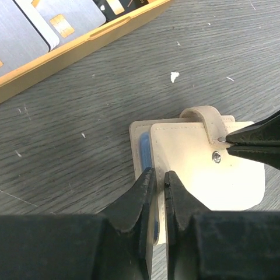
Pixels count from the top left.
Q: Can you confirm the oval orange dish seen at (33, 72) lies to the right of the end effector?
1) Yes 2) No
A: 2) No
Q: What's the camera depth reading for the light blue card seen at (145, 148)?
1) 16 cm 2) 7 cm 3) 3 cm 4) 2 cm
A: 1) 16 cm
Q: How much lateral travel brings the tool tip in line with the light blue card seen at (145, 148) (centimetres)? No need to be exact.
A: 1 cm left
